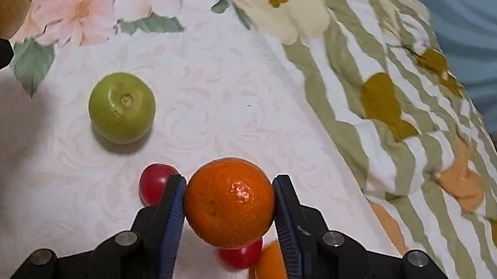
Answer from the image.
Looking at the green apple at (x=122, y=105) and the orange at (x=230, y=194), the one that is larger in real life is the green apple.
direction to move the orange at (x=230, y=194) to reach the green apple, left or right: left
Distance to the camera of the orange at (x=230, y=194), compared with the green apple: closer.
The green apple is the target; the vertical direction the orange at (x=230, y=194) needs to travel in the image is up.
